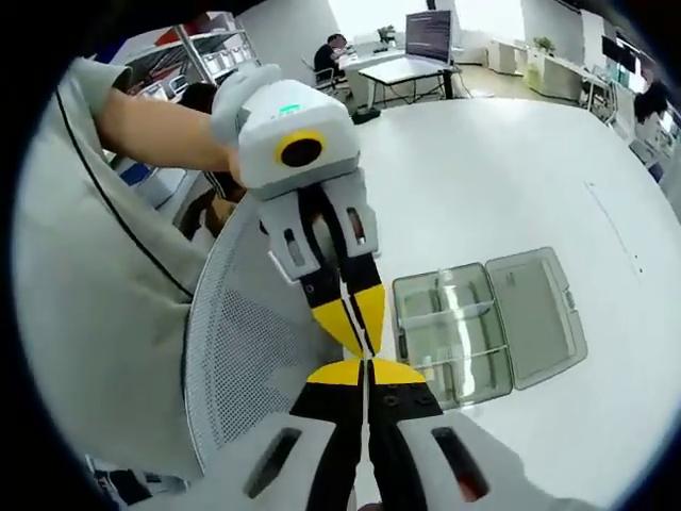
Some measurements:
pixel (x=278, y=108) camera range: 3 in
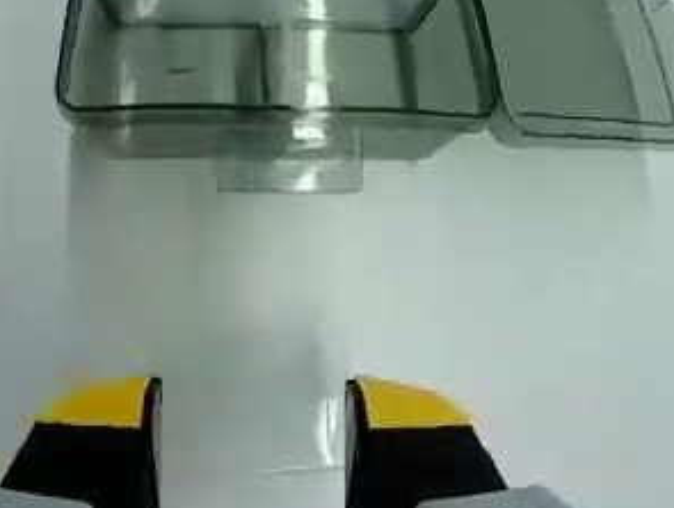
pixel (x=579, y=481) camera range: 7 in
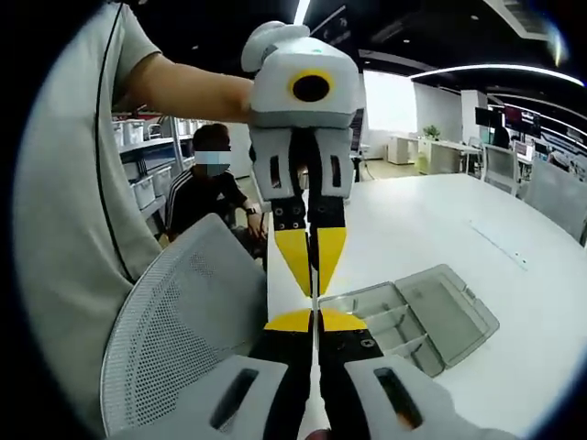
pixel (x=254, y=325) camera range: 11 in
